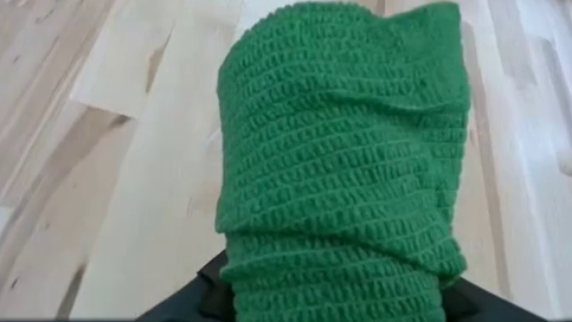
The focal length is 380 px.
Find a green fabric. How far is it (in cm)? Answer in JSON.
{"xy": [344, 87], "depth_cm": 6.6}
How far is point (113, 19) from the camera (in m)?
0.27
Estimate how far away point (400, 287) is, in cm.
6.1
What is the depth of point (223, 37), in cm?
29.3
